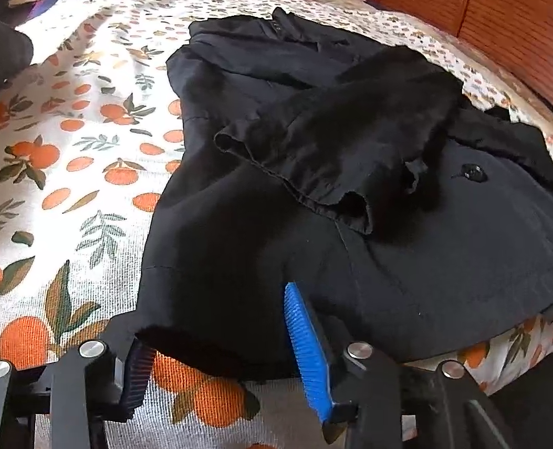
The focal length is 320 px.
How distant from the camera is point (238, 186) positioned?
15.8cm

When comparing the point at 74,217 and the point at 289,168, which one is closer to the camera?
the point at 74,217

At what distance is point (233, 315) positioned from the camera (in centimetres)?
10.5

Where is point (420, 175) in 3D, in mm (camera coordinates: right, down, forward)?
(100, -32, 204)

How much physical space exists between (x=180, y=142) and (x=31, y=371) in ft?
0.67

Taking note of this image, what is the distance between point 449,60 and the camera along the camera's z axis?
2.265 ft

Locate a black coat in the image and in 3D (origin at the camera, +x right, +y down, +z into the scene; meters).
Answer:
(358,189), at (0.044, -0.018, 0.167)

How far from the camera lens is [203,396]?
4.17 inches

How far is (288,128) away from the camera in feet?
0.68

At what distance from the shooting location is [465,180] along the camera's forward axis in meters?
0.24

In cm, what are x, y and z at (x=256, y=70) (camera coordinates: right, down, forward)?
(-1.8, -16.6, 32.2)

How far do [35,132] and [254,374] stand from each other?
240 millimetres

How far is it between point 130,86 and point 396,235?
0.29 metres

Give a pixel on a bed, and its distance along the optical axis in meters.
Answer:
[28, 189], 0.160 meters

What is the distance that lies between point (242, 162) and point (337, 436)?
15.3 centimetres

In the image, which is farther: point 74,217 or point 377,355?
point 74,217

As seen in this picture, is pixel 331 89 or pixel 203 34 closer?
pixel 331 89

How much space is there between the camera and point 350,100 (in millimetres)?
256

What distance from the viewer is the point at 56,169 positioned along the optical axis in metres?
0.18
